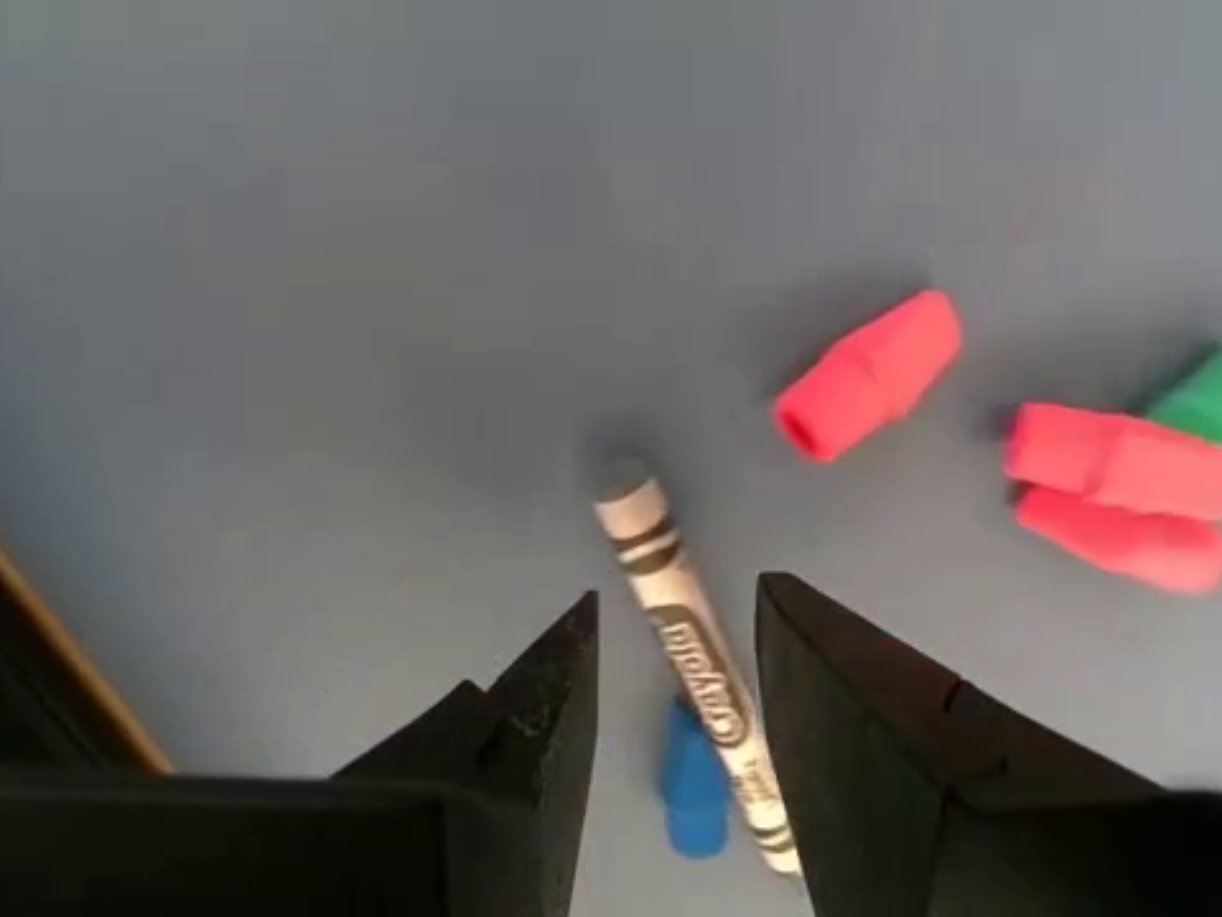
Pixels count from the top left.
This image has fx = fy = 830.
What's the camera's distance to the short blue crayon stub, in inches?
5.1 inches.

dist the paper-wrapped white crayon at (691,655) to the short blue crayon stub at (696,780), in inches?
0.9 inches.

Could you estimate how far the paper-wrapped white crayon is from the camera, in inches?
4.7 inches.

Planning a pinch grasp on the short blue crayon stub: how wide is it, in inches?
0.4 inches.

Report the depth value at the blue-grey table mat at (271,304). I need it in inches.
4.0 inches.

